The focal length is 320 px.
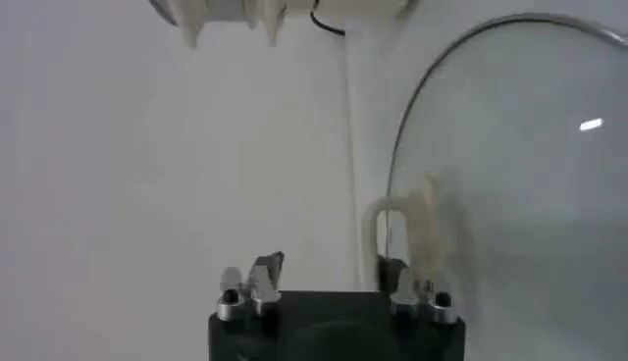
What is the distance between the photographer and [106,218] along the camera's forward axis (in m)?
0.48

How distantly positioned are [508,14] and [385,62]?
197 mm

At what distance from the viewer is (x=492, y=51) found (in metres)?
0.19

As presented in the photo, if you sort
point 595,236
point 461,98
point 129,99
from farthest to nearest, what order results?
point 129,99
point 461,98
point 595,236

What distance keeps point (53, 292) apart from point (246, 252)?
27.5 centimetres

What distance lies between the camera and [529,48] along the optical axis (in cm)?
16.1

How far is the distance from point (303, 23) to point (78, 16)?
1.172 ft

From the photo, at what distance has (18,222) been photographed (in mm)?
462

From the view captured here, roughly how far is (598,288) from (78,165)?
0.58 m

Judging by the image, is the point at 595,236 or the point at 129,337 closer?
the point at 595,236

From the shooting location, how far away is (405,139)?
30.9 cm

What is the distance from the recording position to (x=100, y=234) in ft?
1.55

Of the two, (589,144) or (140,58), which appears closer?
(589,144)

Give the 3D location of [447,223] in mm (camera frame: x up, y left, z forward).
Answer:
(-32, -102, 241)

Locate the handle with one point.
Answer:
(417,221)

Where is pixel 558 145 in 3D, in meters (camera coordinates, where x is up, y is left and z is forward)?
(0.016, -0.112, 0.146)

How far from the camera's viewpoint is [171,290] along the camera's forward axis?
478 mm

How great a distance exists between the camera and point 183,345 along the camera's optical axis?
0.47 m
